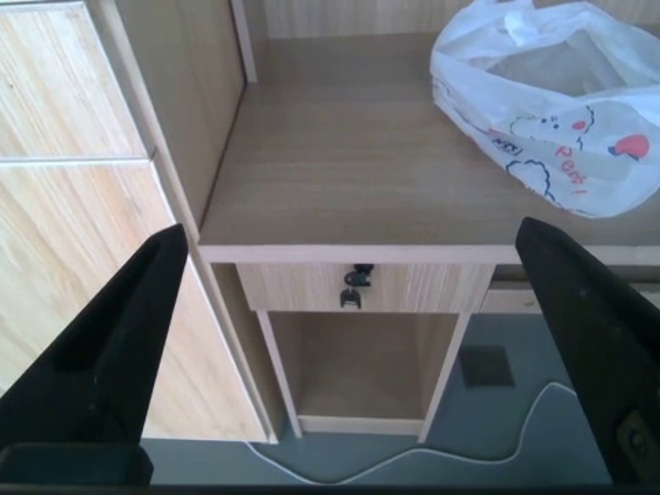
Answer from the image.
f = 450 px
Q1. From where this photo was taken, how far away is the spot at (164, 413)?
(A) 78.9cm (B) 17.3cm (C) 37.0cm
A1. A

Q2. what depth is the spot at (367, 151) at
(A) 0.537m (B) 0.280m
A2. A

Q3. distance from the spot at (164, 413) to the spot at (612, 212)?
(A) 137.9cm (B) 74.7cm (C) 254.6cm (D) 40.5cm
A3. B

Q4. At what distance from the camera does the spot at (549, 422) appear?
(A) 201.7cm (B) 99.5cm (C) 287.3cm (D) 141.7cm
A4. B

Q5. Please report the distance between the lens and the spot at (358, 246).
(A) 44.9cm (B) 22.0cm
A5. A

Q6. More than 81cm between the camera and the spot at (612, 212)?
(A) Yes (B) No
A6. B

